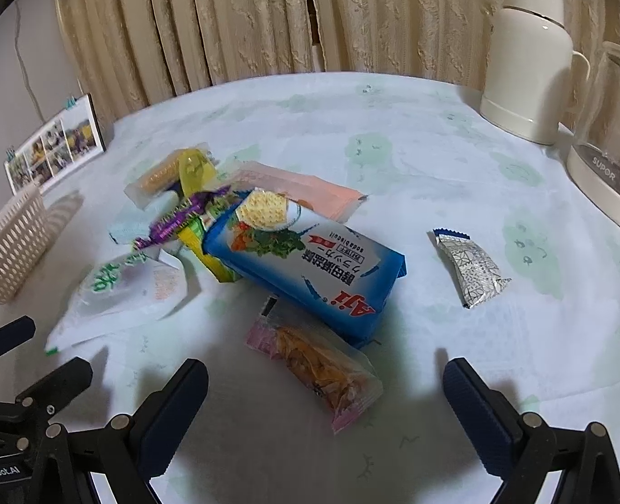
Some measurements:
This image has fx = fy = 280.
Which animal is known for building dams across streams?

The beaver is known for building dams across streams.

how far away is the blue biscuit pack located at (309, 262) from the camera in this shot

11.9 cm.

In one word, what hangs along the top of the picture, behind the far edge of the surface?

Curtain

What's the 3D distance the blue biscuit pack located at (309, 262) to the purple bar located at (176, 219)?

10.5 cm.

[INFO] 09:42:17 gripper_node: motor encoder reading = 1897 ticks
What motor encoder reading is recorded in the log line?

1897 ticks

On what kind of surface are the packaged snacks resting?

A table with a pale, patterned covering

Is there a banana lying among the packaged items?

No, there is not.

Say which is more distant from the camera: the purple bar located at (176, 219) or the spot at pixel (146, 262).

The purple bar located at (176, 219).

